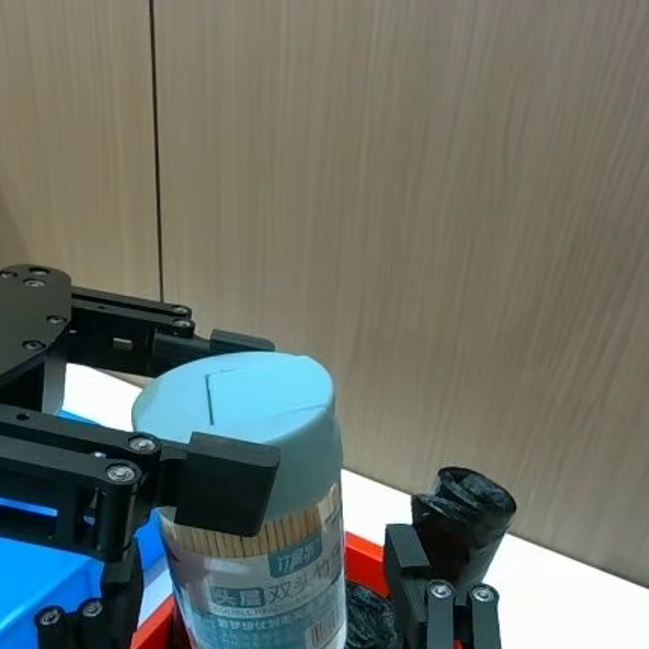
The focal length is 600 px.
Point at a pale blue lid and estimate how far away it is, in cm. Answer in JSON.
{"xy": [273, 399], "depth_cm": 13.6}
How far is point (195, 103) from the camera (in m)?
0.565
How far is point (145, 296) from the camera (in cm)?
69.8
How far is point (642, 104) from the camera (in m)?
0.381
